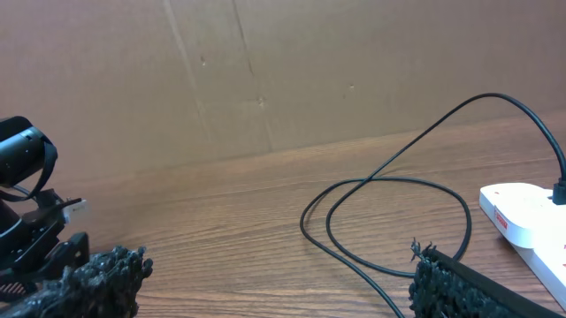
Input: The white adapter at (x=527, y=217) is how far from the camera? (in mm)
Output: 274
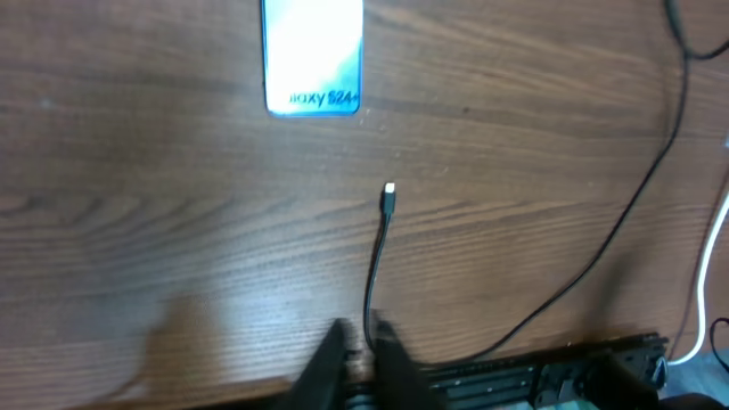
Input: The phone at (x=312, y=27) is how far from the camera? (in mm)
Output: 276
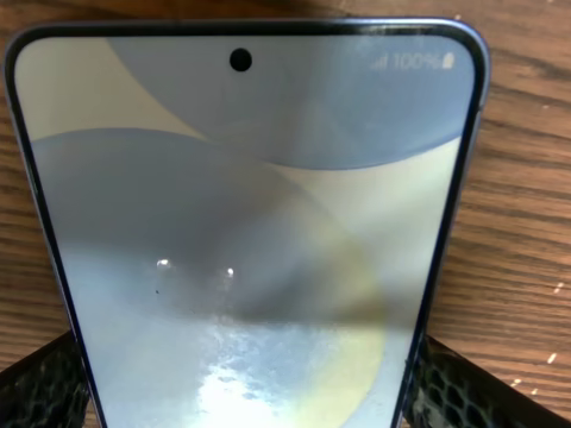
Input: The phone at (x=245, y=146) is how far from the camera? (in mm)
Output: 66
